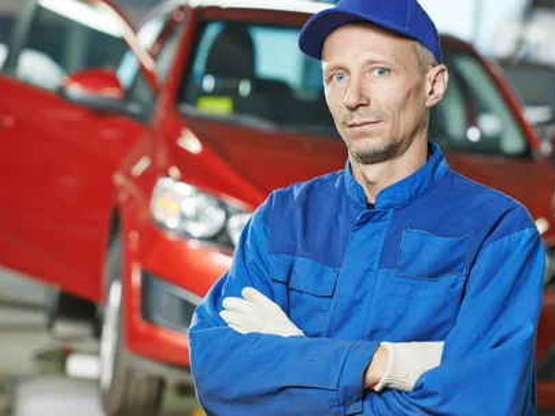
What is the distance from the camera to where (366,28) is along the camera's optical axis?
217 centimetres

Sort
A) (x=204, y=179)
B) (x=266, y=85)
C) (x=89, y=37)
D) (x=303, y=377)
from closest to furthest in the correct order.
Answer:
(x=303, y=377), (x=204, y=179), (x=266, y=85), (x=89, y=37)

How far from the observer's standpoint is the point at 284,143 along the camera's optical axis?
4.79m

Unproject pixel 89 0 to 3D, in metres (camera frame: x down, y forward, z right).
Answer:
(-0.92, 5.63, -0.83)

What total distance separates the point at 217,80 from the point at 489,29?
1161cm

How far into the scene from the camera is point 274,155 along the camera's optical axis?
15.2 ft

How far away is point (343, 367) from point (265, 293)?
0.28 metres

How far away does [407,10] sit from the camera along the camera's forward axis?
2.14 metres

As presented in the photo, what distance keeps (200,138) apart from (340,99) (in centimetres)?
258

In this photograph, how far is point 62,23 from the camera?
621 centimetres

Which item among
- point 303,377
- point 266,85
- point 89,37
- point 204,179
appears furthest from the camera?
point 89,37

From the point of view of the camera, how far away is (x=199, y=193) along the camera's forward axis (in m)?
4.51

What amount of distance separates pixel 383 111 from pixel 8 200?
13.3 ft

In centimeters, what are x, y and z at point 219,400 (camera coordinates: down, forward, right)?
(32, 213, -10)

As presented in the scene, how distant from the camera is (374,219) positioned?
7.03ft

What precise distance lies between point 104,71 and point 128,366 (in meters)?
1.24

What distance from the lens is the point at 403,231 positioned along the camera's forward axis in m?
2.12

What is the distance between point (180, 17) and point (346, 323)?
380 centimetres

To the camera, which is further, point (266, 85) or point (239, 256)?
point (266, 85)

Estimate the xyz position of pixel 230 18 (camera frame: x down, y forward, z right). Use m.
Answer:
(-0.81, 5.45, -0.20)

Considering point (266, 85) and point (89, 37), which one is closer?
point (266, 85)

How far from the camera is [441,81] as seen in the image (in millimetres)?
2244

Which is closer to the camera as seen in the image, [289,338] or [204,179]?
[289,338]
